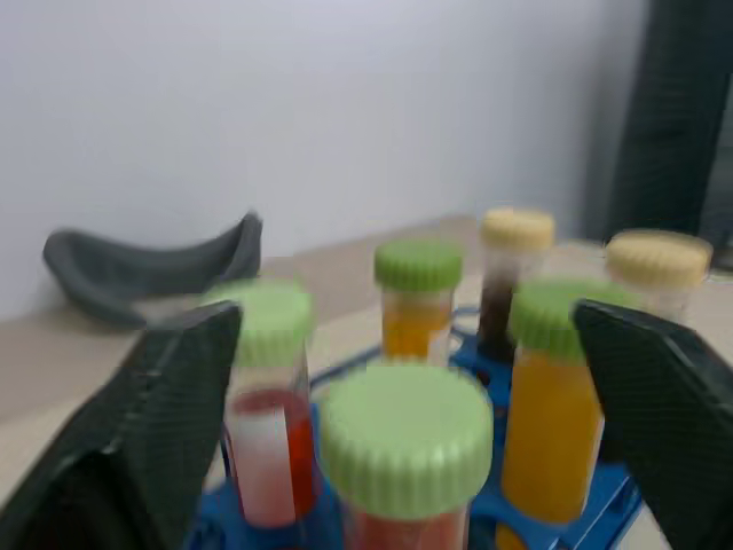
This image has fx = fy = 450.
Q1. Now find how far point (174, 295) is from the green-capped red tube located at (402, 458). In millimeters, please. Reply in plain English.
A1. approx 409 mm

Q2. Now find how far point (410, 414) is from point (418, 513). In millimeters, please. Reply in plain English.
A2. Looks like 17 mm.

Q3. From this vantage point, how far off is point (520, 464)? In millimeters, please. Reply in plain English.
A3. It's about 139 mm away.

